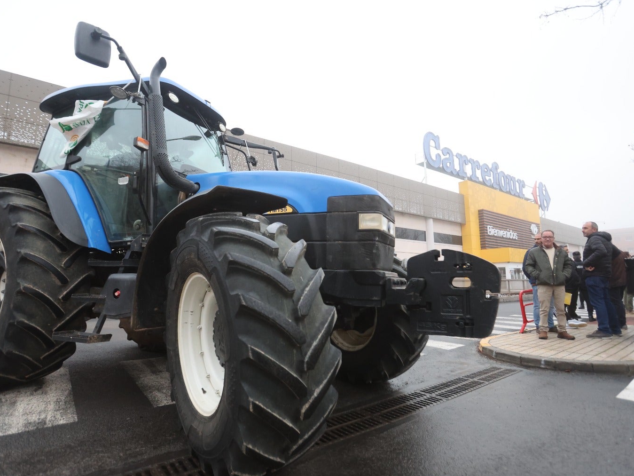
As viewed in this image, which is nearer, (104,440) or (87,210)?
(104,440)

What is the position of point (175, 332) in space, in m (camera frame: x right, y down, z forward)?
(-0.83, 0.55, 2.22)

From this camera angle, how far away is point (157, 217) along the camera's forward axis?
10.6 feet

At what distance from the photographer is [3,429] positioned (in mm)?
2495

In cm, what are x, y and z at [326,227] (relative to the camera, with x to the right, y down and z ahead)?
(7, -7, 269)

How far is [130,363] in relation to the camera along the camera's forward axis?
14.9 ft

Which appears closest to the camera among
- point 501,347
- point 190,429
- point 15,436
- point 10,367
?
point 190,429

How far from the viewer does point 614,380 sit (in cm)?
421

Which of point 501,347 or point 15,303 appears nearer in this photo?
point 15,303

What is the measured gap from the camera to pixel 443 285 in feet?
8.50

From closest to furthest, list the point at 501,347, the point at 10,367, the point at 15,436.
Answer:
the point at 15,436 → the point at 10,367 → the point at 501,347

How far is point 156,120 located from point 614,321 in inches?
293

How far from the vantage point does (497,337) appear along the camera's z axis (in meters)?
6.73

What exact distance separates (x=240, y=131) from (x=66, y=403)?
9.68ft

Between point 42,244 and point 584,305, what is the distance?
17.0m

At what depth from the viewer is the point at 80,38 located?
2.61 meters

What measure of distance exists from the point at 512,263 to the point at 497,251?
1515 millimetres

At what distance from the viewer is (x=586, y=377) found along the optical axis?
14.2 feet

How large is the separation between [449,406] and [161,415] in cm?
230

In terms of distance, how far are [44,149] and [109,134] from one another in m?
1.23

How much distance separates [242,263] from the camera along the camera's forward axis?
1.74m

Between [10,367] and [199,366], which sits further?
[10,367]

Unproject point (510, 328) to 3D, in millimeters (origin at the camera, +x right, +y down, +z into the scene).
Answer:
(4393, 2047, 8752)
